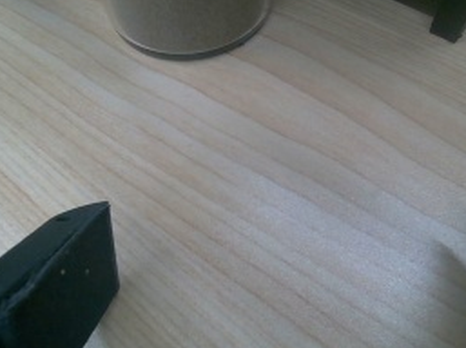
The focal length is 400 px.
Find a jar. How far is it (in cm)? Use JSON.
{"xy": [184, 6], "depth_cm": 12.1}
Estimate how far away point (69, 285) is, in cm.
6.8
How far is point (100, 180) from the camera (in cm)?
11.9
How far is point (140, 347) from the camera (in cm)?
9.8
